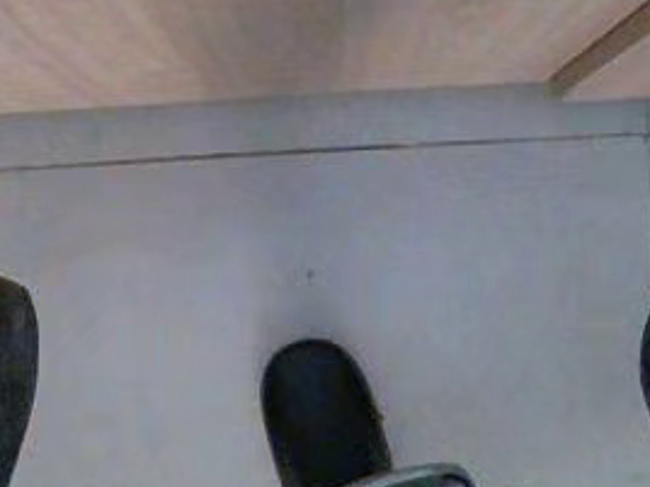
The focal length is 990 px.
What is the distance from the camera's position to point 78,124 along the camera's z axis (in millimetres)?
634

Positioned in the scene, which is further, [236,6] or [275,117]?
[275,117]

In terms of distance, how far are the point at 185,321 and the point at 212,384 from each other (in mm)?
45

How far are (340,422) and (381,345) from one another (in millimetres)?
59

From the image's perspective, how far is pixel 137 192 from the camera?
636 millimetres

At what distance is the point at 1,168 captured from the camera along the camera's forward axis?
634mm

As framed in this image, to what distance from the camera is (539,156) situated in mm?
641

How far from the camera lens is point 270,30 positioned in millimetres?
421

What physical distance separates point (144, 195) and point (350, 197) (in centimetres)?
13.4

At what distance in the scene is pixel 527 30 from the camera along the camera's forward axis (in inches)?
17.66

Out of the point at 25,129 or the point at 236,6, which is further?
the point at 25,129

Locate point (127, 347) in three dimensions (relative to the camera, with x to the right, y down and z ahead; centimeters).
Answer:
(-13.0, 6.8, 63.8)

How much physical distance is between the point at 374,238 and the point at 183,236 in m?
0.124

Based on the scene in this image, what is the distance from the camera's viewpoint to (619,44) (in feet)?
1.534

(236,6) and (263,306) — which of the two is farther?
(263,306)

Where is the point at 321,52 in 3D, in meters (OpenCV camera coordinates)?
(-0.002, -0.093, 0.478)

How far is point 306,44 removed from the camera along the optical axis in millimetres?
454

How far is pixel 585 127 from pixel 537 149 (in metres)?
0.034

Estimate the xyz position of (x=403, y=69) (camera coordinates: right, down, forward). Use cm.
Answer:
(4.2, -9.5, 54.0)

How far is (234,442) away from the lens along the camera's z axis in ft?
2.097

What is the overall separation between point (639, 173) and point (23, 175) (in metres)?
0.398
